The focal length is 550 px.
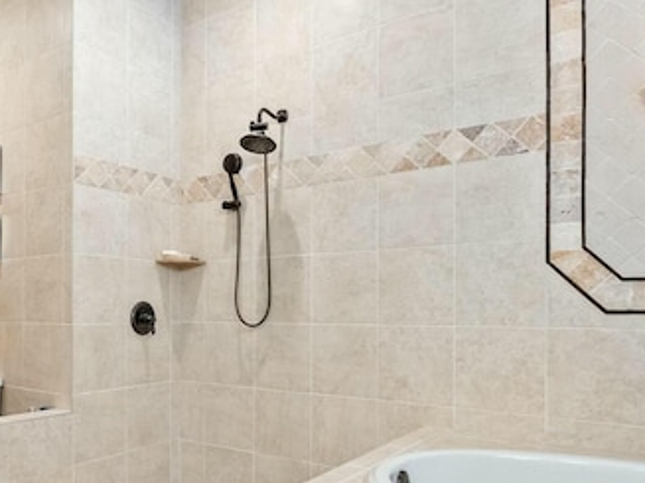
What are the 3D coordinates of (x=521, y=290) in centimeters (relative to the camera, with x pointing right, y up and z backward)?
(67, -18, -206)

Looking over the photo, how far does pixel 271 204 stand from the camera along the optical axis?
2571 mm

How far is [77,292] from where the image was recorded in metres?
2.26

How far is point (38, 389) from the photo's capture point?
2.27 metres

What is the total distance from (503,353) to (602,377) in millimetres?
296

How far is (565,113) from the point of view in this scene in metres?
2.08

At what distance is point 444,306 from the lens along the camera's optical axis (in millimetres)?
2176

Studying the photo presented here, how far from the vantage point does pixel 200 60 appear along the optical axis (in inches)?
113

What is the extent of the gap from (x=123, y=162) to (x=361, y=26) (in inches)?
47.0

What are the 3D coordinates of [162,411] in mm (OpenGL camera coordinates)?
(-810, -859, -2637)

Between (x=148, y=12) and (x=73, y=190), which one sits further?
(x=148, y=12)

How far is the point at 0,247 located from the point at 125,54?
110 centimetres

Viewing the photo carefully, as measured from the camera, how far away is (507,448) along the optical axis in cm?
183

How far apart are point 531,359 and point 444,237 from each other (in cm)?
53

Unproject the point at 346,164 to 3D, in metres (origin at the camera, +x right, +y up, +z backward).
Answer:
(0.08, 0.31, -2.43)

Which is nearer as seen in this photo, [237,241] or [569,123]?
[569,123]

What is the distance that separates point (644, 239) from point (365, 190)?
950mm

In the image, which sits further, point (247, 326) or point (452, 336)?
point (247, 326)

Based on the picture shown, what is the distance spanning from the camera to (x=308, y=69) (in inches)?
101

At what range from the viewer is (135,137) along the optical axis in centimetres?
263

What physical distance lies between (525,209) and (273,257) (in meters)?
1.03
